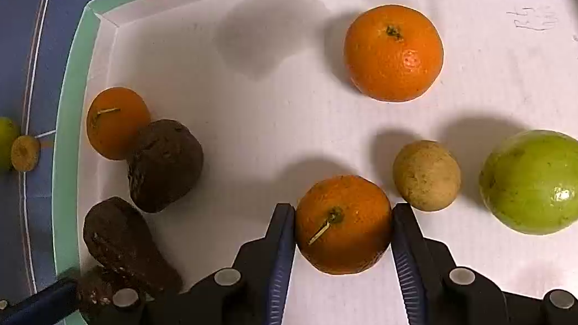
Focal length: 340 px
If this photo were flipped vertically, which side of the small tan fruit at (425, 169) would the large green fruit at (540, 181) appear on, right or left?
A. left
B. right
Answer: B
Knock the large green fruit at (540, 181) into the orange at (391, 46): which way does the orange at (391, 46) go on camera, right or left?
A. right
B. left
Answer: B
